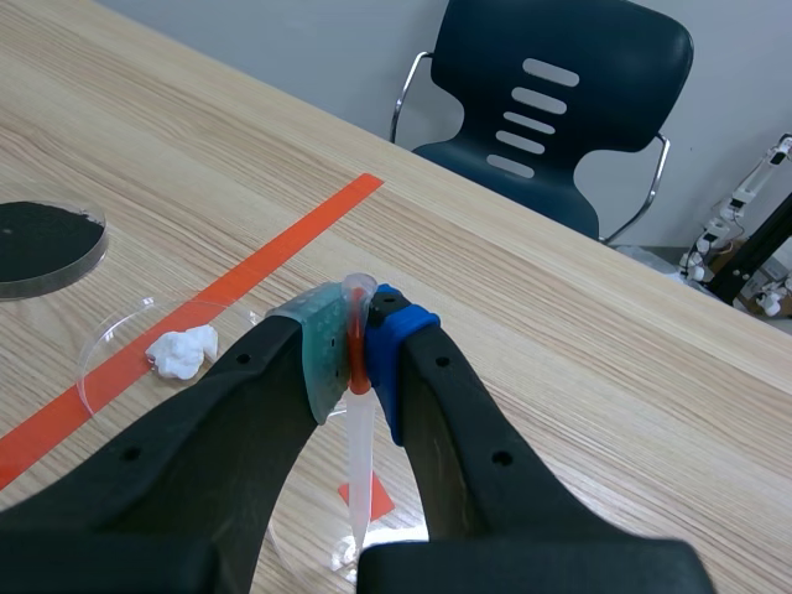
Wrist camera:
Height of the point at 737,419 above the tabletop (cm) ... 0
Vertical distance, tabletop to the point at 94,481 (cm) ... 16
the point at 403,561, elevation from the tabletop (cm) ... 18
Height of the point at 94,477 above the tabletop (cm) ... 16
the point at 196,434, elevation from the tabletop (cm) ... 16
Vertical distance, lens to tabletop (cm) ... 23
